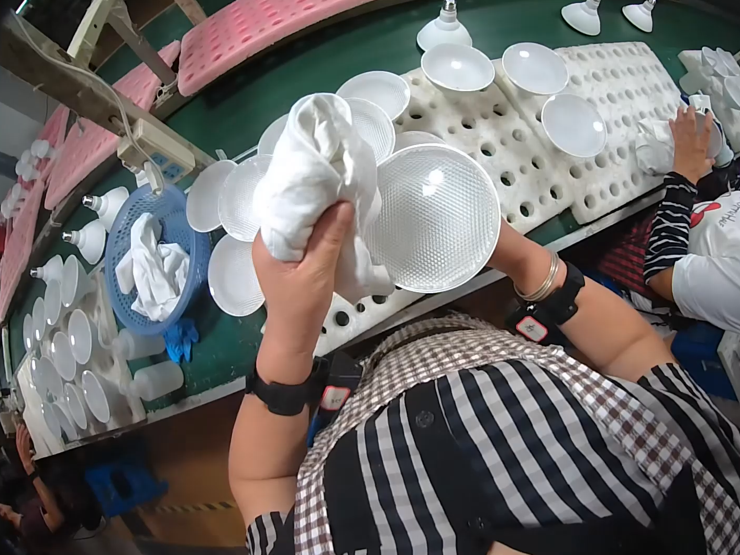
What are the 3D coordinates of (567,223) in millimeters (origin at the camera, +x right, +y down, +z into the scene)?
(354, -100, 495)

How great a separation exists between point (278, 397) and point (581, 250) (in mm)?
808

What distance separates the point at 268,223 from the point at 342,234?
0.167ft

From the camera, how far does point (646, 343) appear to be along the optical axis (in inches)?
9.26

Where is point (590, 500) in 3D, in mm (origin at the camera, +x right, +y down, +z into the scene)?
(108, 119, 106)

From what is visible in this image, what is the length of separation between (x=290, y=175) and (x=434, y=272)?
13.5 centimetres

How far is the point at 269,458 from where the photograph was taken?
25.9 centimetres

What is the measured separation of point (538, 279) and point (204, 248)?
1.738 feet

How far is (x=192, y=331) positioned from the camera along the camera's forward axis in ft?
1.823

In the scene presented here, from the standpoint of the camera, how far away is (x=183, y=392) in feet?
1.836

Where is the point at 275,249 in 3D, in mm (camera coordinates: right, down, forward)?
(-62, -18, 202)

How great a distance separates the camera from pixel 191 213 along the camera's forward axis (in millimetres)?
447

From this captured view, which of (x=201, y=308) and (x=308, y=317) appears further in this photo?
(x=201, y=308)

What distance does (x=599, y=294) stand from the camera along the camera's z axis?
281 mm

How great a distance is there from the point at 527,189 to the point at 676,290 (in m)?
0.331

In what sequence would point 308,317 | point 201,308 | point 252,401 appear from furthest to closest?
point 201,308 > point 252,401 > point 308,317

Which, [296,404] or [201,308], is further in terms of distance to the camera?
[201,308]

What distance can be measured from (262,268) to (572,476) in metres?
0.235

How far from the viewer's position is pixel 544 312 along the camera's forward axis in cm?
32.3

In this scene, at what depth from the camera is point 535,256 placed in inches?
11.70

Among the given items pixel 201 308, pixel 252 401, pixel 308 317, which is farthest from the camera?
pixel 201 308

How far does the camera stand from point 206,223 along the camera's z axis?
446mm

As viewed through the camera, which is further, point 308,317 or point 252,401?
point 252,401
